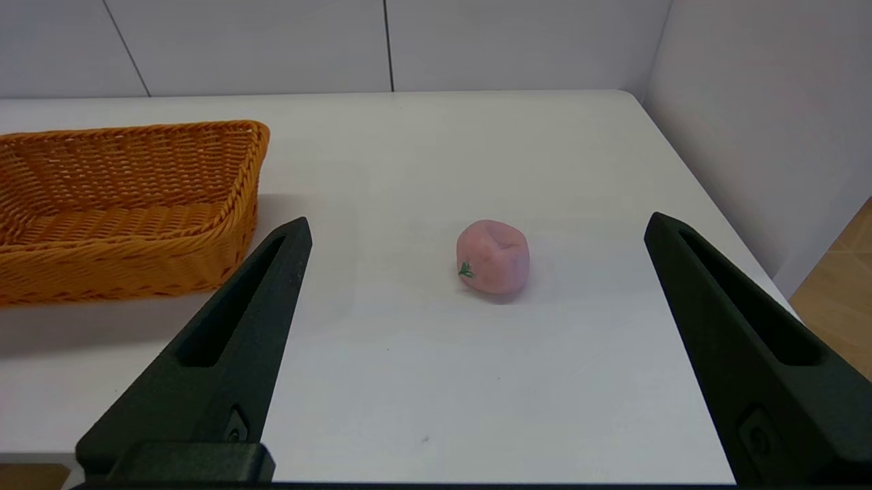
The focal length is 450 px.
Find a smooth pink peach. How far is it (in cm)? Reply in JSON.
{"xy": [492, 242], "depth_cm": 35.9}
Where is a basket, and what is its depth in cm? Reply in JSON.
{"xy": [128, 199], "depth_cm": 47.3}
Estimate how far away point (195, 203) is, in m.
0.48
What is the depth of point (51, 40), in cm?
61.4
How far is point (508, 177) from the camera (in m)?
0.49
